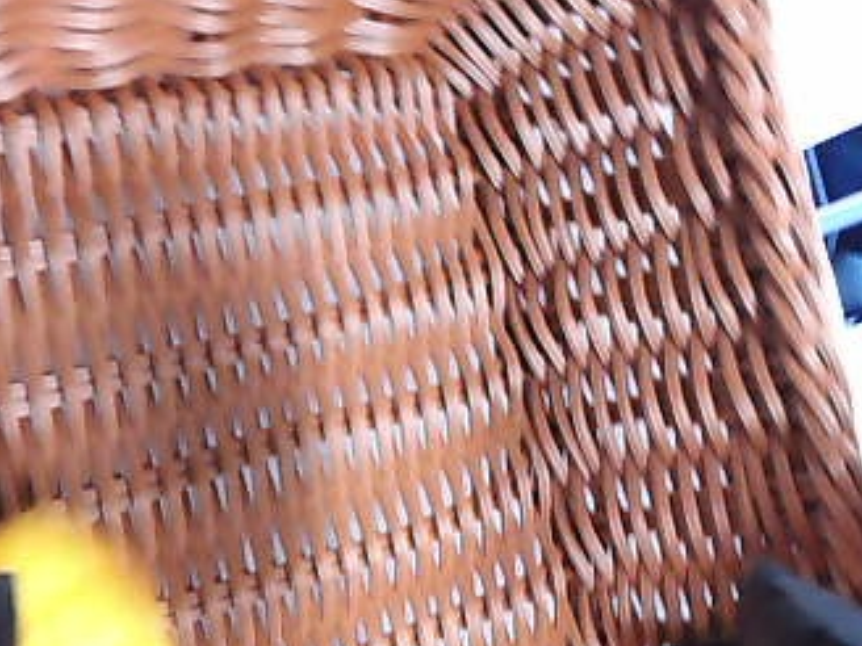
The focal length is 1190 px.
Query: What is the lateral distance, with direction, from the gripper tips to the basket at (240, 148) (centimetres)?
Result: Left 3.0 cm.
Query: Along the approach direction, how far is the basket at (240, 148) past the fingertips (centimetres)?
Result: 13.0 cm.
